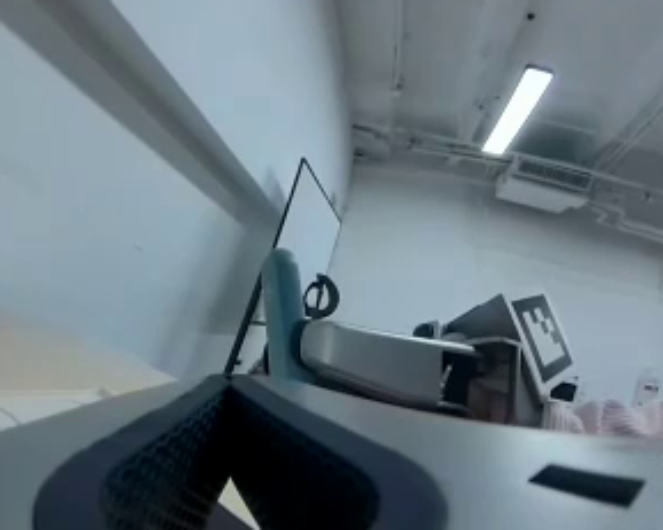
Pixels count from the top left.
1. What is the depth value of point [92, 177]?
82.1cm, roughly.
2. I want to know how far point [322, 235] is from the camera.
The camera is 238.3cm from point [322, 235].
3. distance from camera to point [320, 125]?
Maybe 239.5cm.
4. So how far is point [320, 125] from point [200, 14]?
Around 161.7cm.
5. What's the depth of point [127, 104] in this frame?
Maybe 84.4cm.
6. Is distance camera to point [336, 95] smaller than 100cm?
no
